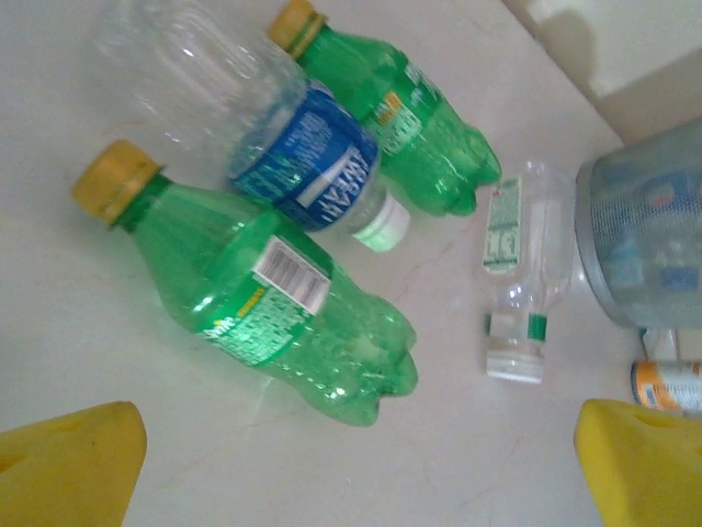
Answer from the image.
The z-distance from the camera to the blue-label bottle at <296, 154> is 0.184 m.
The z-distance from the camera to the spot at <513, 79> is 0.443 m.
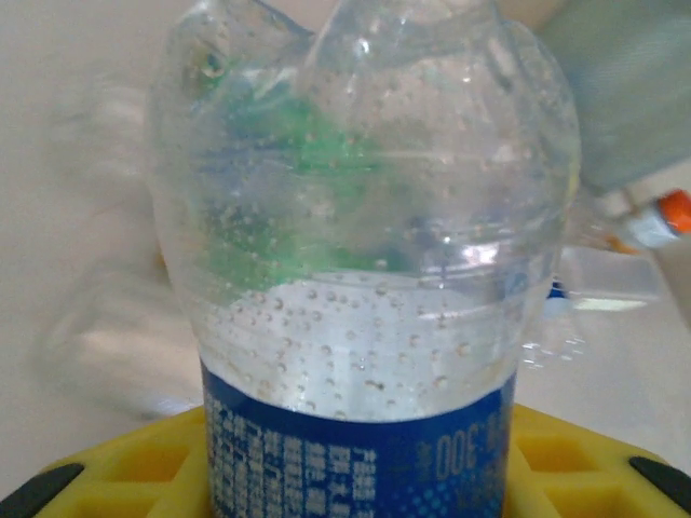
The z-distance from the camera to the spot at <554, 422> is 0.075 m.
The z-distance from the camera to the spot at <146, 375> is 0.231 m.
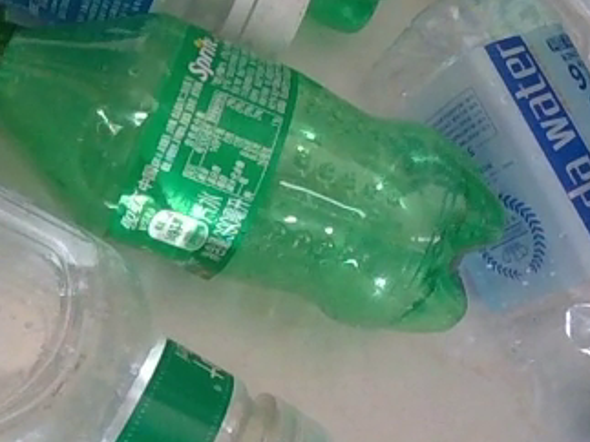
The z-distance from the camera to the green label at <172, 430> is 0.153 m.
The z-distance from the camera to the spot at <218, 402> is 0.160 m.
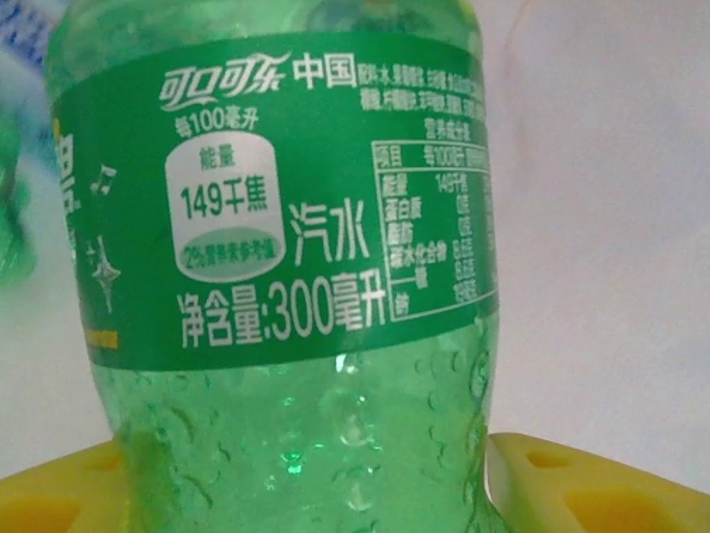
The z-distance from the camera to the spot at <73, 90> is 0.058 m.
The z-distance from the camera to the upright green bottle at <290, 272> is 0.055 m.
